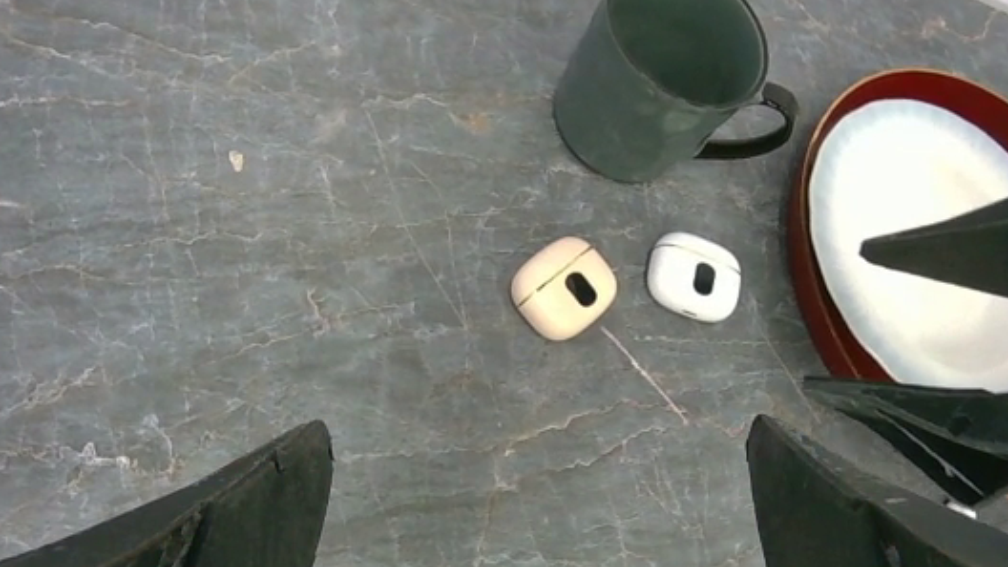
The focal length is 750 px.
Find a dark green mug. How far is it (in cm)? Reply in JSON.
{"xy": [671, 58], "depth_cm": 42.9}
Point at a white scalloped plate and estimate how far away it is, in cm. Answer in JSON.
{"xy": [903, 165], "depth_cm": 47.9}
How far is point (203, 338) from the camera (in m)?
0.331
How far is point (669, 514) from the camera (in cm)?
38.4
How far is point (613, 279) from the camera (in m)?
0.392
